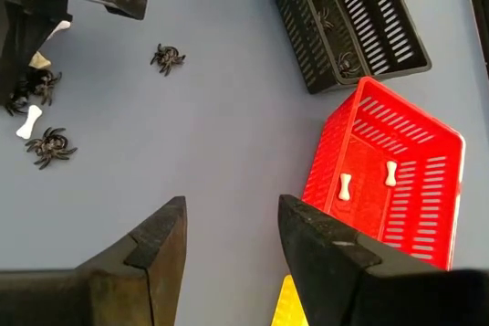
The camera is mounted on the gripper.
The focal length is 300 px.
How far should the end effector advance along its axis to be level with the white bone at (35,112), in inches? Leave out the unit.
4.8

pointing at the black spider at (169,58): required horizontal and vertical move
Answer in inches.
1.6 to the left, then 2.0 up

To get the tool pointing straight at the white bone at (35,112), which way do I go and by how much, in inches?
5.3 to the left, then 0.5 up

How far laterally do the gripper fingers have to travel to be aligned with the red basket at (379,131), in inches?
6.2 to the right

